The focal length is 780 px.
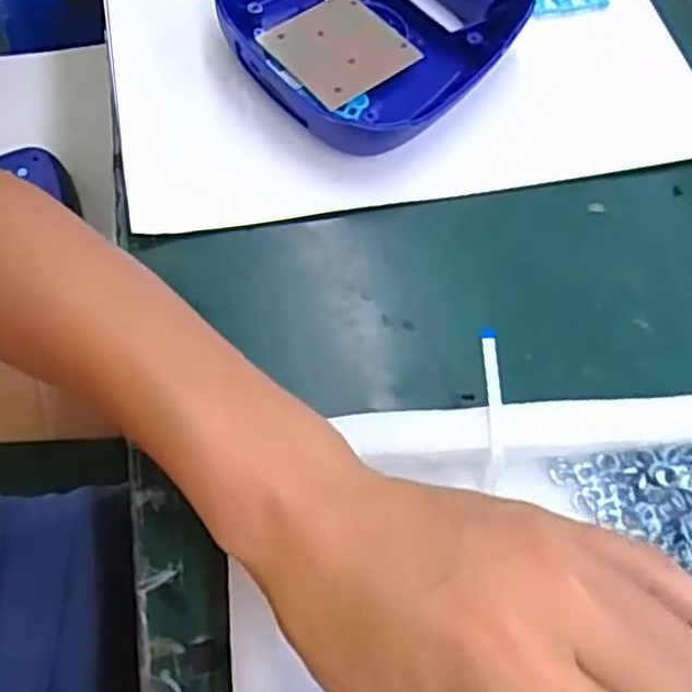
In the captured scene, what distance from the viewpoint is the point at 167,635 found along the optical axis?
374 millimetres

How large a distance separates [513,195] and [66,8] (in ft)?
3.27

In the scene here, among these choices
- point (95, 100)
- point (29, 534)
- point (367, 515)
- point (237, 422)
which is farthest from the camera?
point (95, 100)

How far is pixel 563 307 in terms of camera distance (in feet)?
1.49

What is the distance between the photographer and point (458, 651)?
245mm

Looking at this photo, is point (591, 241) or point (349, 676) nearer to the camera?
point (349, 676)

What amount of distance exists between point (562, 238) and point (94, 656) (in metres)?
0.40

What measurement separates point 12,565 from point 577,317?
0.39 meters

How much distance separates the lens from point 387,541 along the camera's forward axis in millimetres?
269

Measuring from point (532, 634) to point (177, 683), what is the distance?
189 mm

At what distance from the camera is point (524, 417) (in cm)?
38.8

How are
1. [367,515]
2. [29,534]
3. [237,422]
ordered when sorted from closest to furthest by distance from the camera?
[367,515], [237,422], [29,534]

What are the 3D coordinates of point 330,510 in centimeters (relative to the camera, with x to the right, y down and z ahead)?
(-0.7, 5.5, 28.0)

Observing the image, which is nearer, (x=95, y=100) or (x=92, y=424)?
(x=92, y=424)

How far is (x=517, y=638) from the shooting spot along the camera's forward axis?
0.24 metres

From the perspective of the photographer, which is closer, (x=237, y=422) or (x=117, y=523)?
(x=237, y=422)

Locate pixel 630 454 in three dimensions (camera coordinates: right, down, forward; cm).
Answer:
(13.0, 4.8, 39.9)

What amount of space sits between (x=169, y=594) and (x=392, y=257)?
8.50 inches

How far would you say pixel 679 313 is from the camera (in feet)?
1.51

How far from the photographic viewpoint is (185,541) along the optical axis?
394mm

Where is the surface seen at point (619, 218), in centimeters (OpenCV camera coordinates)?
(15.9, -7.8, 48.4)

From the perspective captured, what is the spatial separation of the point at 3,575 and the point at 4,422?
0.42 metres

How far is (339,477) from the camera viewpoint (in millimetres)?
292
